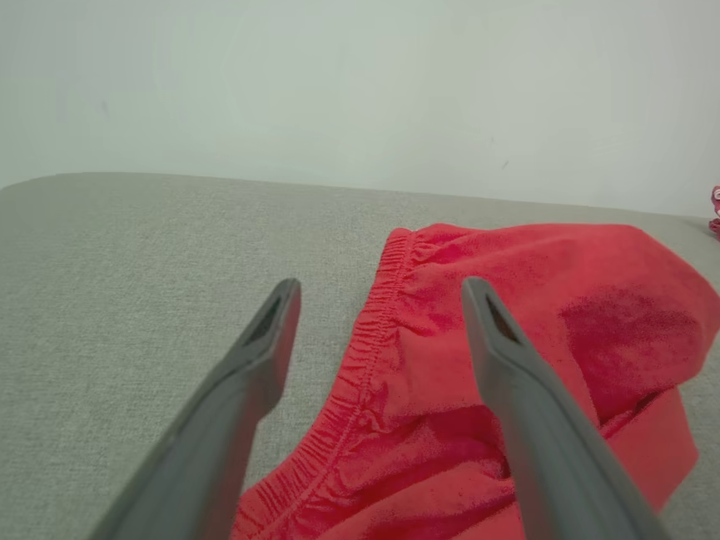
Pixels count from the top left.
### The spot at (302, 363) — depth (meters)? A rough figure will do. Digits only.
0.22

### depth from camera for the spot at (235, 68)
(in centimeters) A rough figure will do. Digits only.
50

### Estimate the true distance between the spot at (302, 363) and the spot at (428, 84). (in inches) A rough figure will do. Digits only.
17

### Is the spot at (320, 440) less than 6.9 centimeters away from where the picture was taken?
no

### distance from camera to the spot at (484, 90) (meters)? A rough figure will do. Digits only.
0.53

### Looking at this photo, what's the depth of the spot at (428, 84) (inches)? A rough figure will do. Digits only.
21

